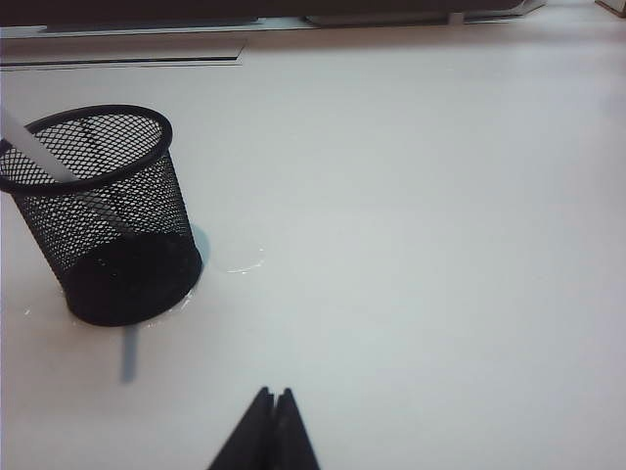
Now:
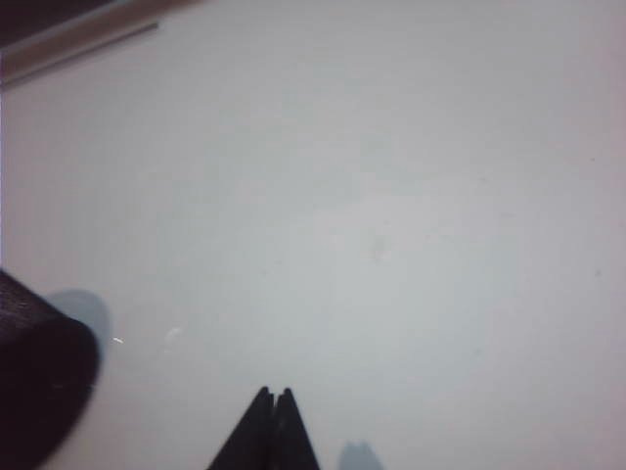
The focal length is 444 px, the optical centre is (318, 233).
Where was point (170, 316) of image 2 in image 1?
[257, 244]
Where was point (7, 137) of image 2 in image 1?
[90, 95]
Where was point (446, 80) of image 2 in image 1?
[459, 152]
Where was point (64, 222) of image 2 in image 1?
hidden
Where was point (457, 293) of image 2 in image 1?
[455, 266]
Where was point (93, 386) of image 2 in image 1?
[200, 272]
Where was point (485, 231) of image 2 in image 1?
[475, 239]
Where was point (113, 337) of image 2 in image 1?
[212, 248]
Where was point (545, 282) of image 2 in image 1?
[507, 270]
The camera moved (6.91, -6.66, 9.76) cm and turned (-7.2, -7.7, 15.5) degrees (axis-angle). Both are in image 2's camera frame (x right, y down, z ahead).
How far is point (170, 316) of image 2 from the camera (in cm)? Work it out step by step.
Match in image 1: (257, 244)
Lens distortion: small
Without the rotation = (257, 244) rotated by (7.2, 7.7, -15.5) degrees = (314, 197)
Parallax in x = 314 - 170 = 144 px
Pixels from centre = 314 - 318 = -4 px
Depth = (focal length × move right - pixels from centre × move ahead) / parallax = (444 × 6.91 - (-4) × 9.76) / 144 = (3068.04 - (-39.04)) / 144 = 3107.08 / 144 = 21.6 cm
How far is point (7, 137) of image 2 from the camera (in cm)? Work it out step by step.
Match in image 1: (90, 95)
Lens distortion: small
Without the rotation = (90, 95) rotated by (7.2, 7.7, -15.5) degrees = (119, 101)
Parallax in x = 119 - 7 = 112 px
Pixels from centre = 119 - 318 = -199 px
Depth = (focal length × move right - pixels from centre × move ahead) / parallax = (444 × 6.91 - (-199) × 9.76) / 112 = (3068.04 - (-1942.24)) / 112 = 5010.28 / 112 = 44.7 cm
